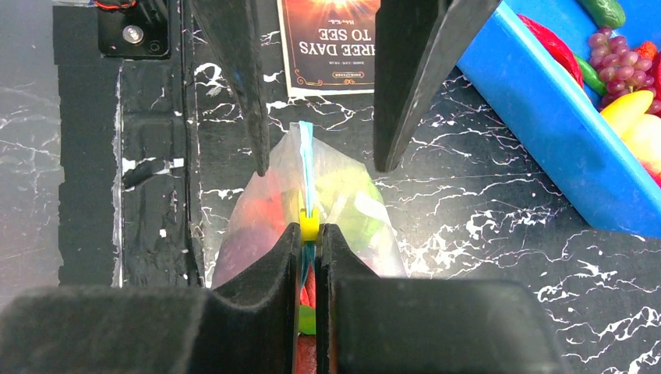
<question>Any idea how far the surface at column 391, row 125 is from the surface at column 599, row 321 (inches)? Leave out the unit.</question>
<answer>19.2</answer>
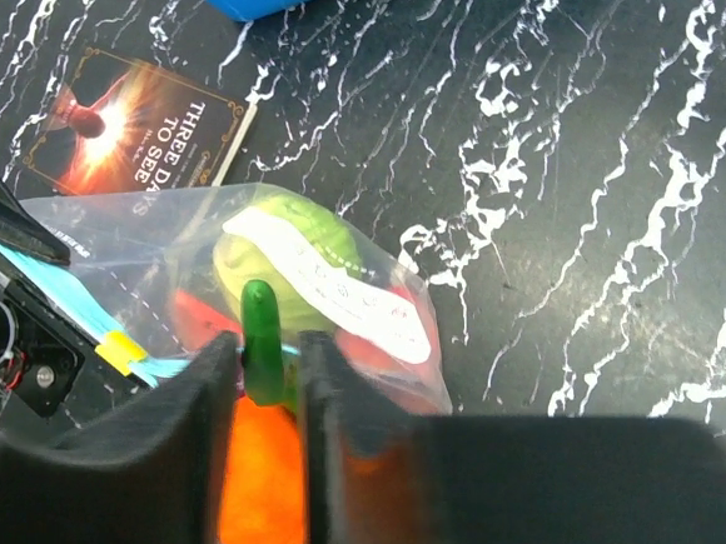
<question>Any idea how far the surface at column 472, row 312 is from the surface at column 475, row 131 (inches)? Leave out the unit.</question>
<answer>5.1</answer>
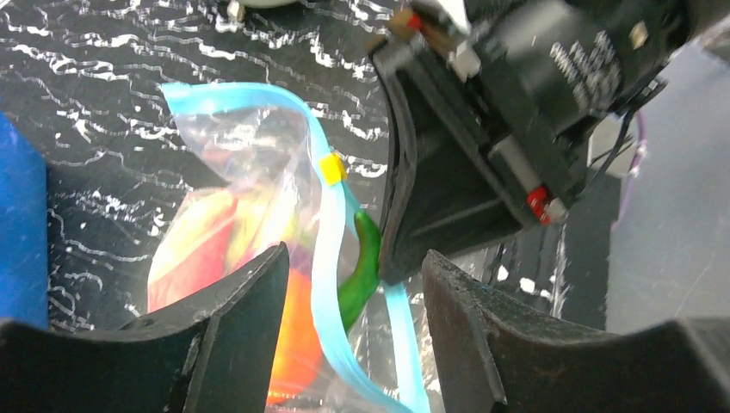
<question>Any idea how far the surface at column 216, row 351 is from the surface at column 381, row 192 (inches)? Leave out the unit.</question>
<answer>14.0</answer>
